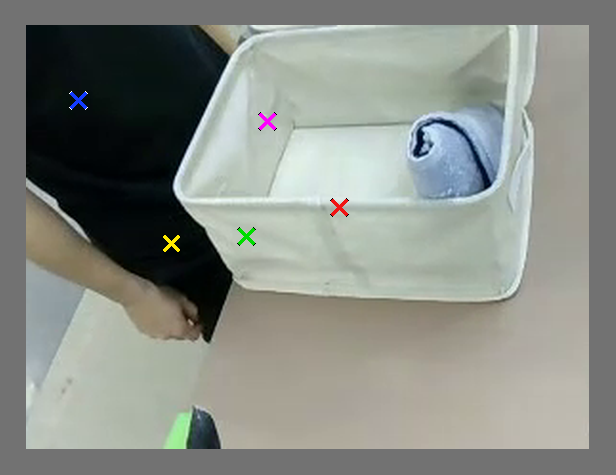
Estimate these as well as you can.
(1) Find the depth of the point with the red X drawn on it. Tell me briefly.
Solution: 20.5 in.
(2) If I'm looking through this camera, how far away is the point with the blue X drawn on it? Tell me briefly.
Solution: 28.2 in or so.
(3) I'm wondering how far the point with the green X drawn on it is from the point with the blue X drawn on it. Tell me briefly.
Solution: approx 10.8 in
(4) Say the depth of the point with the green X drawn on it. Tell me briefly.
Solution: Somewhere near 23.3 in.
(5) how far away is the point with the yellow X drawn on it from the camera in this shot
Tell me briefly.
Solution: 35.4 in.
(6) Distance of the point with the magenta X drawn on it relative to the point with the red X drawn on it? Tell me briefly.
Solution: approx 9.3 in
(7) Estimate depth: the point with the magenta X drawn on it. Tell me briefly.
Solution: Around 28.5 in.
